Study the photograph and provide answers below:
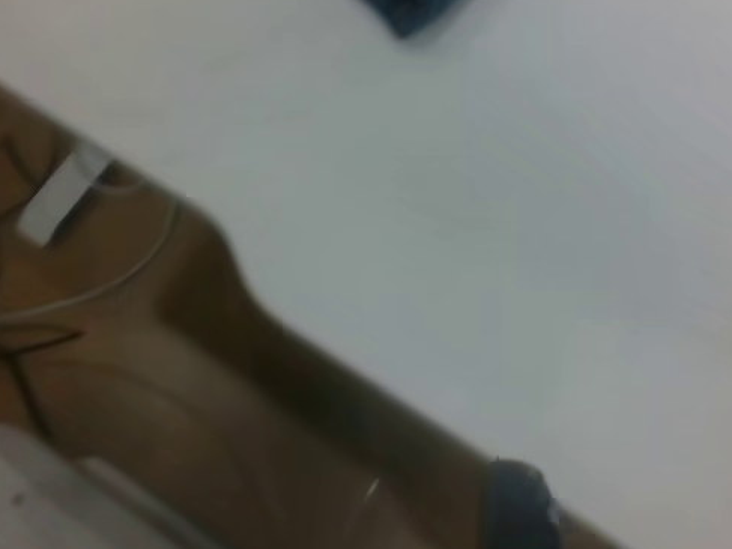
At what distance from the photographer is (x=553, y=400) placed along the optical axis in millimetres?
391

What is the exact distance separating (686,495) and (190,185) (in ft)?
0.85

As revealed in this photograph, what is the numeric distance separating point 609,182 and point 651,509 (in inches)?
5.61

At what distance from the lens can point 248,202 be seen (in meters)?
0.43

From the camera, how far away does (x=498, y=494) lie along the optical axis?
115 mm

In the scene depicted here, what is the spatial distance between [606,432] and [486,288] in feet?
0.26

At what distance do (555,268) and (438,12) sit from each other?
0.456 ft

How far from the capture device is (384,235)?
0.42 m

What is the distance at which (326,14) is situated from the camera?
1.500 ft

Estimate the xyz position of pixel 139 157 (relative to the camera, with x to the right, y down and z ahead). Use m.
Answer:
(-0.110, -0.057, 0.447)

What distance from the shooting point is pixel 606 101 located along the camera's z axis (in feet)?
1.39

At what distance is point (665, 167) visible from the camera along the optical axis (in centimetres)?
41.2

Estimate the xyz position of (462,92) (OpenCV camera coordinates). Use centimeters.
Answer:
(4.5, -8.6, 43.3)

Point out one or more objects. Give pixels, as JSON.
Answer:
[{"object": "pale rounded box", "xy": [32, 524]}, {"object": "white plug strip", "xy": [60, 194]}]

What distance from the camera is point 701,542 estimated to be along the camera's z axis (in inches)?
14.54
